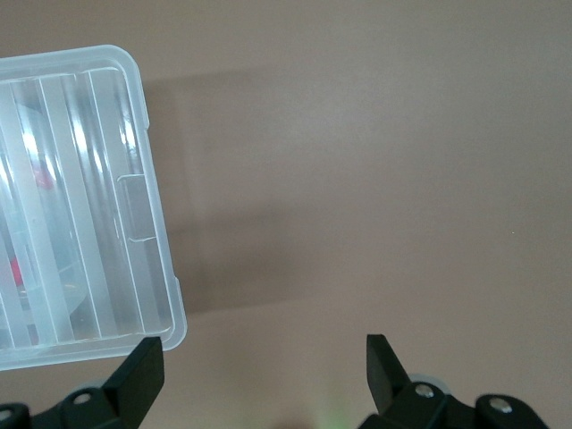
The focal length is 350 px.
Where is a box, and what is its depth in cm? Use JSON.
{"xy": [90, 285], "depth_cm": 46.3}
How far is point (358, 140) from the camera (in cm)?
60.2
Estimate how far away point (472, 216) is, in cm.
62.7
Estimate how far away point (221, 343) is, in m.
0.661
